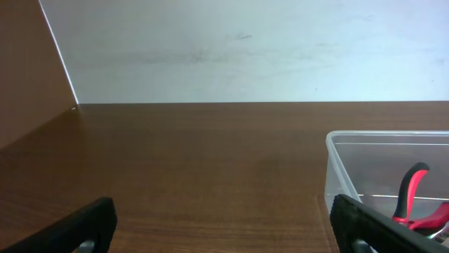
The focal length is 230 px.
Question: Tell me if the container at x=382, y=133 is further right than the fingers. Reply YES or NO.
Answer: YES

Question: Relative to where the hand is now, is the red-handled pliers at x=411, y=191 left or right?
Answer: right

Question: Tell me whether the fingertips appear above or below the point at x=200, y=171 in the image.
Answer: below

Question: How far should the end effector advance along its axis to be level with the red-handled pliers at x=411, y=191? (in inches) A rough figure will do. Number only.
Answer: 5

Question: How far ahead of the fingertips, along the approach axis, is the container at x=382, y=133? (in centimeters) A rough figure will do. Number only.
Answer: 17

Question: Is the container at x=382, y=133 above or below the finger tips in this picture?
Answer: above

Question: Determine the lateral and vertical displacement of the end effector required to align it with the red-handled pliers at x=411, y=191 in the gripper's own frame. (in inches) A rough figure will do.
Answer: right 8, then down 4

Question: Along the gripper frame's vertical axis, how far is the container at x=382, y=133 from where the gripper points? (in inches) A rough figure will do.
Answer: down 2

